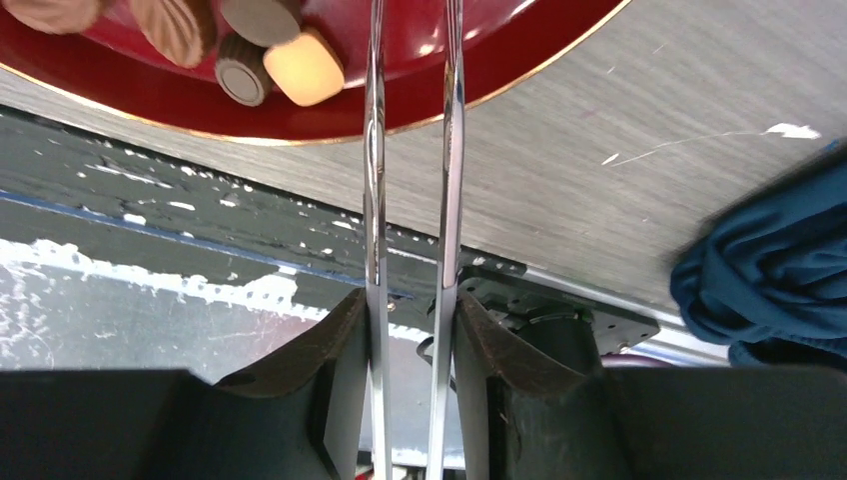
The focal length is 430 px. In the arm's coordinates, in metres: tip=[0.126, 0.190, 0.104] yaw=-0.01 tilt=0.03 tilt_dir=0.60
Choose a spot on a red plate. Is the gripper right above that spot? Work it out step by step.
Red plate: at (101, 65)
Going straight down, the gripper lands at: (407, 131)
Gap right in the image ≈ -0.119 m
Gap up in the image ≈ 0.045 m
Image right, in the arm's axes = (cos(yaw), sin(yaw)) = (cos(-0.01), sin(-0.01)) = (1.000, -0.010)
Image up, in the arm's axes = (-sin(yaw), cos(yaw)) = (0.010, 1.000)
Move = gap right × image right + gap up × image up = -0.119 × (1.000, -0.010) + 0.045 × (0.010, 1.000) = (-0.119, 0.046) m
Target = tip + move = (0.126, 0.190) + (-0.119, 0.046) = (0.007, 0.236) m
Distance to move = √((-0.119)² + 0.046²) = 0.128 m
Lined up (within 0.02 m)? 0.128 ≥ 0.02, so no
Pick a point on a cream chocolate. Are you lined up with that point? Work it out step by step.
Cream chocolate: at (178, 25)
Going straight down, the gripper lands at: (407, 131)
Gap right in the image ≈ -0.080 m
Gap up in the image ≈ 0.062 m
Image right, in the arm's axes = (cos(yaw), sin(yaw)) = (cos(-0.01), sin(-0.01)) = (1.000, -0.010)
Image up, in the arm's axes = (-sin(yaw), cos(yaw)) = (0.010, 1.000)
Move = gap right × image right + gap up × image up = -0.080 × (1.000, -0.010) + 0.062 × (0.010, 1.000) = (-0.079, 0.063) m
Target = tip + move = (0.126, 0.190) + (-0.079, 0.063) = (0.047, 0.253) m
Distance to move = √((-0.079)² + 0.063²) = 0.101 m
Lined up (within 0.02 m)? 0.101 ≥ 0.02, so no
